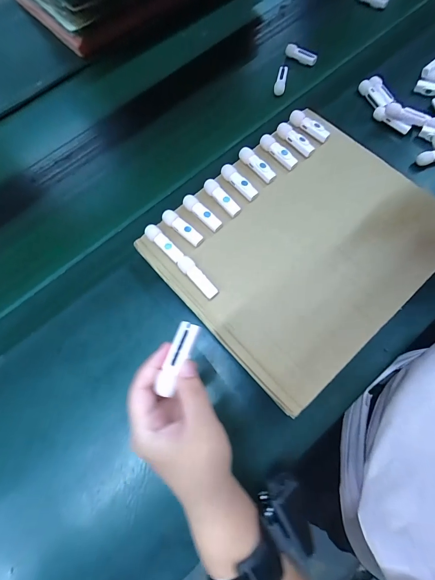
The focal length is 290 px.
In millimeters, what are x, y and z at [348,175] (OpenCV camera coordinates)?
(186, -163, 408)

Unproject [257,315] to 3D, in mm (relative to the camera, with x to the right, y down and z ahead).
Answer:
(50, 32, 357)

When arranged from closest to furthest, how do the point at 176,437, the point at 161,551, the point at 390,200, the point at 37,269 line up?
the point at 176,437, the point at 161,551, the point at 390,200, the point at 37,269

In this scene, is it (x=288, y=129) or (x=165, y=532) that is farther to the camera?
(x=288, y=129)

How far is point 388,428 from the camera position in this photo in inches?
10.76

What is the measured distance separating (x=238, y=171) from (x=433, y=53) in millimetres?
497

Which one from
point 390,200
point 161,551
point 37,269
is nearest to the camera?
point 161,551

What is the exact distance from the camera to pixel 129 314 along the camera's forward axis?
411 millimetres

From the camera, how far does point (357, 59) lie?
0.532 m

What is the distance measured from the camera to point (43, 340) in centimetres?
40.7

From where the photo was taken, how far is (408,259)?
14.53 inches

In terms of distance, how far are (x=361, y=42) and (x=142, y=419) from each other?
0.727 metres

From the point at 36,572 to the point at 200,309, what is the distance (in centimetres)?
35.1

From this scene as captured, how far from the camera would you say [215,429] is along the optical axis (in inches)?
8.90

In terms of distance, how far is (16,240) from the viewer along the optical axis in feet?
1.621

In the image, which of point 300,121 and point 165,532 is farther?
point 300,121

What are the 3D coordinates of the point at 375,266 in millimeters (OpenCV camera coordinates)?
(203, -31, 369)

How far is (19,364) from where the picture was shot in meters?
0.398

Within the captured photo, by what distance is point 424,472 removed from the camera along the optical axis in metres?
0.209

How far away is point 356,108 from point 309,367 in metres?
0.452

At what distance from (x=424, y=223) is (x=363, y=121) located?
0.222 meters

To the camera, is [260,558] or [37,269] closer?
[260,558]

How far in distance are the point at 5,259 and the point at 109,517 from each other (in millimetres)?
416
